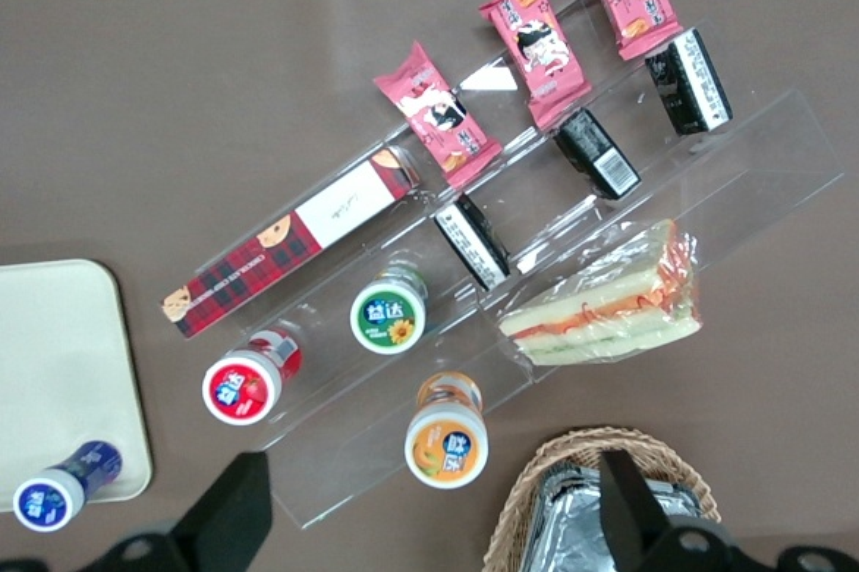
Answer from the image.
(1) Turn the image a quarter turn counterclockwise. Which of the green cap at x=387, y=314 or the orange-capped bottle at x=444, y=445 would then be further right?
Solution: The orange-capped bottle.
(2) Coming at the green cap at x=387, y=314 from the side opposite the gripper: is that from the left or right in the image?
Solution: Left.
